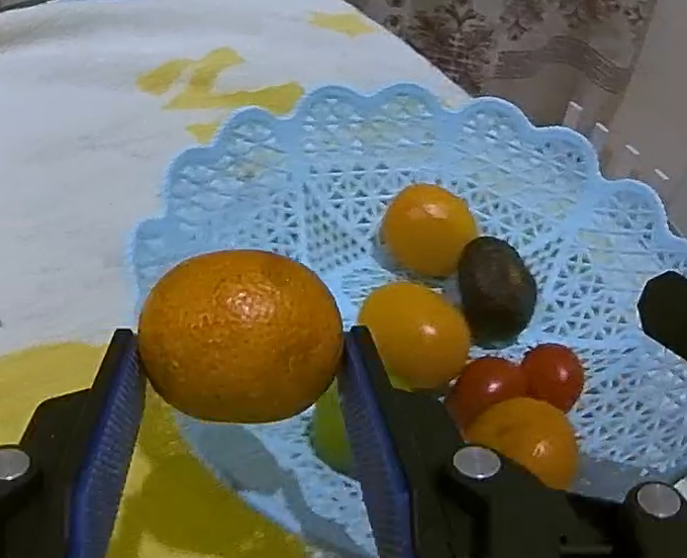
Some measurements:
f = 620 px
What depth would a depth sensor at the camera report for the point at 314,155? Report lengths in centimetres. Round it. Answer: 27 centimetres.
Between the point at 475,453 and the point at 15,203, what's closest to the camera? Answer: The point at 475,453.
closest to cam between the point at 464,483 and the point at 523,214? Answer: The point at 464,483.
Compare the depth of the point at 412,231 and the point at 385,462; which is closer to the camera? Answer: The point at 385,462.
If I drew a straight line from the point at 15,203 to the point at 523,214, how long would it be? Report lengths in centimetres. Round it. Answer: 24 centimetres.
